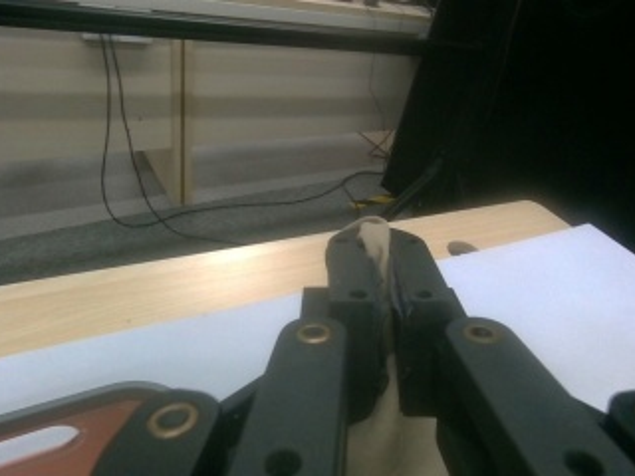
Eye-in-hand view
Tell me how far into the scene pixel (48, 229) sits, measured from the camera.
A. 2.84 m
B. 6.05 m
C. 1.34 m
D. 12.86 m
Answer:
C. 1.34 m
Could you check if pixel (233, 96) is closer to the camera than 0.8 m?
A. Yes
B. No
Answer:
B. No
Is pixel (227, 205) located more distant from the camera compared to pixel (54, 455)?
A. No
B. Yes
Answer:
B. Yes
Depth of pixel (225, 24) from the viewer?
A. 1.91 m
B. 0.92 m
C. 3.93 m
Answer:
B. 0.92 m
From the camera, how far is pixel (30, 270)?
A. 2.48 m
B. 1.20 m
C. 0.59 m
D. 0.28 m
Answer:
B. 1.20 m
